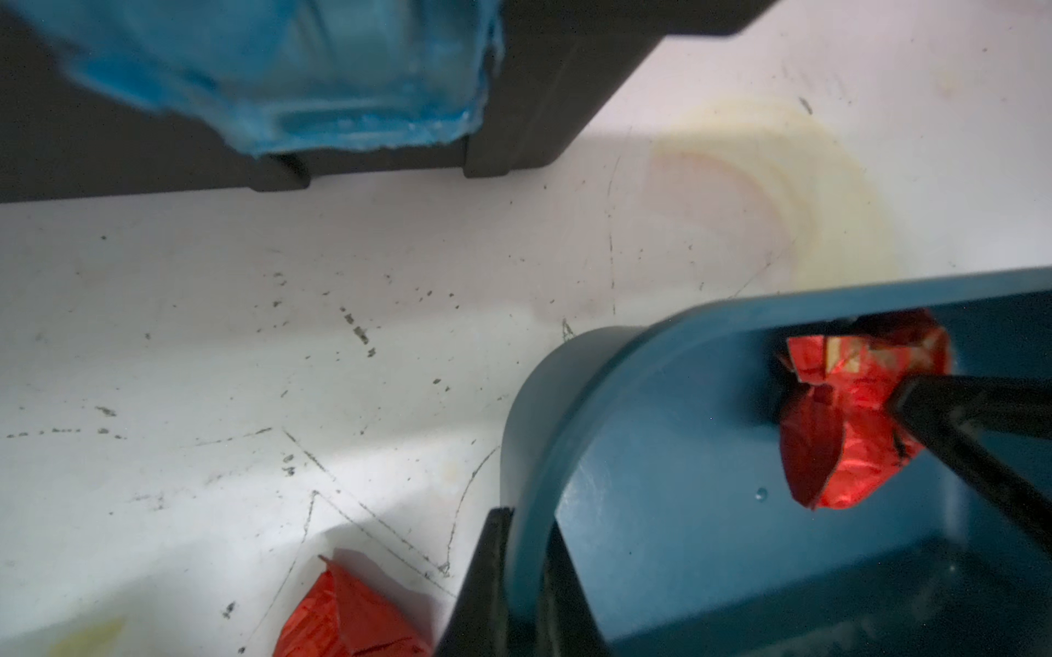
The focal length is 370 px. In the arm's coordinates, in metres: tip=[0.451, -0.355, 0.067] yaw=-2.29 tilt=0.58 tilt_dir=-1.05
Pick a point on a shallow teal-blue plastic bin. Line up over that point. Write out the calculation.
Shallow teal-blue plastic bin: pixel (644, 521)
Going straight down, the gripper lands at: (519, 528)
Gap right in the image ≈ 0.060 m
Gap up in the image ≈ -0.022 m
Image right, in the arm's axes = (cos(yaw), sin(yaw)) = (cos(-2.29), sin(-2.29)) = (-0.659, -0.752)
Image up, in the arm's axes = (-sin(yaw), cos(yaw)) = (0.752, -0.659)
Move = gap right · image right + gap up · image up = 0.060 · (-0.659, -0.752) + (-0.022) · (0.752, -0.659) = (-0.056, -0.031) m
Target = tip + move = (0.451, -0.355) + (-0.056, -0.031) = (0.395, -0.386) m
Length of the move = √((-0.056)² + (-0.031)²) = 0.064 m
Lined up to begin with (within 0.02 m)? 0.064 ≥ 0.02, so no
